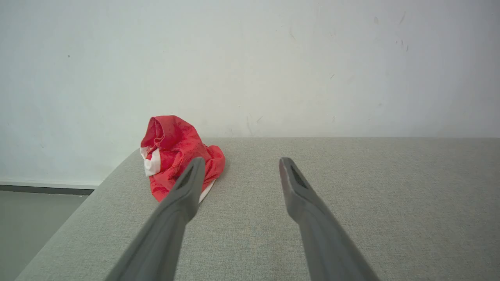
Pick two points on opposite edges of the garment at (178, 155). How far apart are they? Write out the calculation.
Physical span ≈ 12.2 cm
Edges: (152, 193), (196, 131)
Span in pixels = √((196 - 152)² + (193 - 131)²) = 76 px
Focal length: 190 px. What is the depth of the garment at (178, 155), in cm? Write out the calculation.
Depth = focal length × physical span / span in pixels = 190 × 12.2 / 76 = 30.5 cm
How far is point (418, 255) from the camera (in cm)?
20.9
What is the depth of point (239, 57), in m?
0.51
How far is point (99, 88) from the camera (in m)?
0.59
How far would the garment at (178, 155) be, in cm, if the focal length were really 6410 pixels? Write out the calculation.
Depth = focal length × physical span / span in pixels = 6410 × 12.2 / 76 = 1029.0 cm
